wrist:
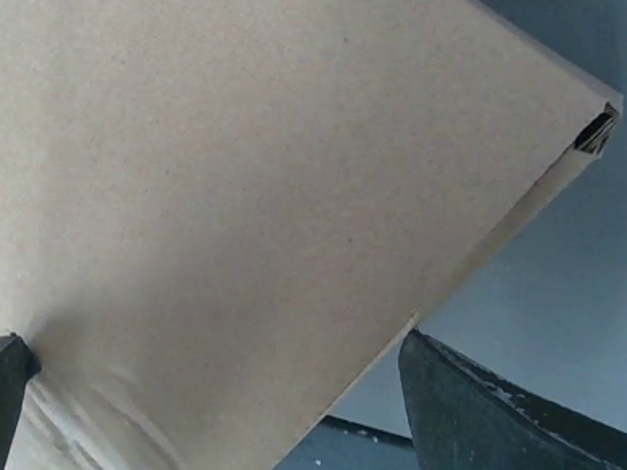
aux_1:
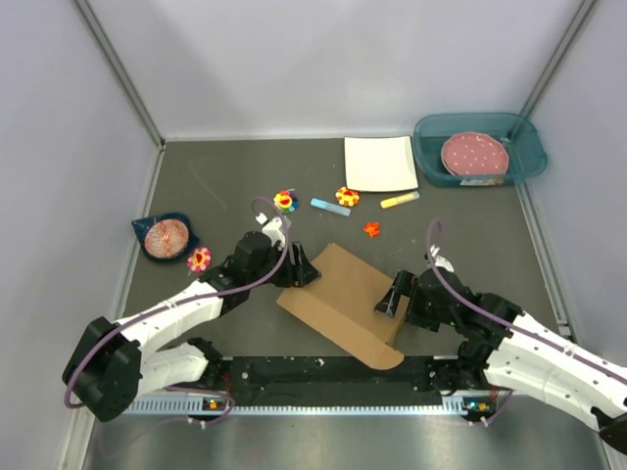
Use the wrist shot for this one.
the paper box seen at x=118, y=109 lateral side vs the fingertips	left
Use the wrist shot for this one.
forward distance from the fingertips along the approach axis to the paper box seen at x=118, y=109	32 millimeters
